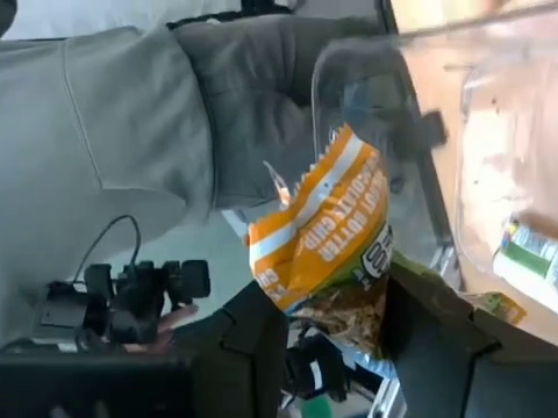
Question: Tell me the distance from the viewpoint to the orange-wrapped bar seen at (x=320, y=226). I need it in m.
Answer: 0.075

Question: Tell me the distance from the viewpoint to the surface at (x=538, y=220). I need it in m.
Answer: 0.218

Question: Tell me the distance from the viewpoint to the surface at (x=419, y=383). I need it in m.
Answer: 0.077

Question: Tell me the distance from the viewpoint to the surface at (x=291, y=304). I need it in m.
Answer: 0.076

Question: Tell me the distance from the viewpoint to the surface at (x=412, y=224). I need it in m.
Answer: 0.318

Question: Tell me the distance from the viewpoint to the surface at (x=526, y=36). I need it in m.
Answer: 0.201

